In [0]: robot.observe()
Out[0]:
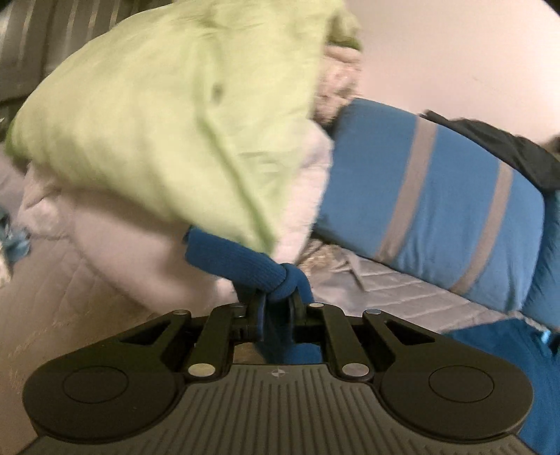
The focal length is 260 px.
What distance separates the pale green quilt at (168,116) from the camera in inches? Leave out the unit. 7.0
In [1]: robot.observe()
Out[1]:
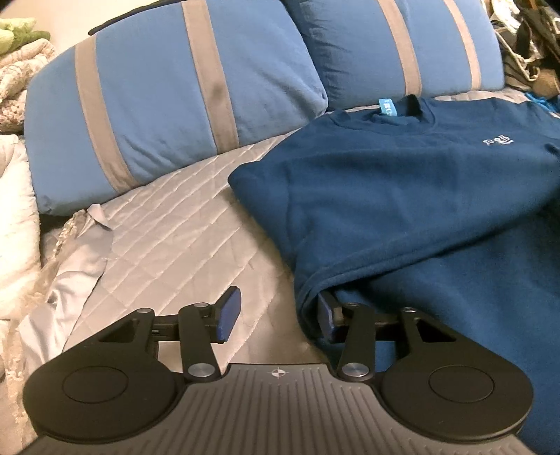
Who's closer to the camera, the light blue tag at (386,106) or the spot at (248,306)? spot at (248,306)
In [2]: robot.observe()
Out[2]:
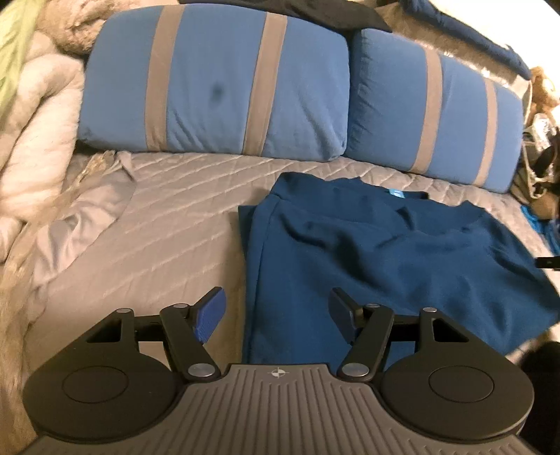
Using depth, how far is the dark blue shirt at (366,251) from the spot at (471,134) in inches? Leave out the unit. 19.5
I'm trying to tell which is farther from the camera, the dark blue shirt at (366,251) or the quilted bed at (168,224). quilted bed
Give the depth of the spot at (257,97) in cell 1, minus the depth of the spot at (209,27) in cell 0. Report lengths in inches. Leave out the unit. 6.3
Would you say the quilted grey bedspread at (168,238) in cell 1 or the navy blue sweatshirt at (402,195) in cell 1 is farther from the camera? quilted grey bedspread
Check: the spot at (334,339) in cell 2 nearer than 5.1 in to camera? Nope
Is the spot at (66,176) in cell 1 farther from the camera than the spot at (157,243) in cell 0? Yep
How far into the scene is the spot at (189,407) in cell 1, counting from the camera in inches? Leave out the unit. 1.8
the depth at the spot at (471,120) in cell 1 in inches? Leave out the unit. 12.3
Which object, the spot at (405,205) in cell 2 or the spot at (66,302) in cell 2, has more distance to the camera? spot at (405,205) in cell 2
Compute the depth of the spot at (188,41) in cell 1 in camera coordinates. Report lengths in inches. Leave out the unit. 12.6
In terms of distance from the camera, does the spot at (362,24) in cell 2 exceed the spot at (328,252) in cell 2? Yep
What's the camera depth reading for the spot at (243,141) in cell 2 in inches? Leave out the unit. 18.9
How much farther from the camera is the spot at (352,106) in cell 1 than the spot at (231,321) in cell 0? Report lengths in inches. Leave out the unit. 13.4
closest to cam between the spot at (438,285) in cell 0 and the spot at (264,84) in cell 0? spot at (264,84) in cell 0
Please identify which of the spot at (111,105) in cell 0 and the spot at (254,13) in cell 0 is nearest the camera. spot at (111,105) in cell 0
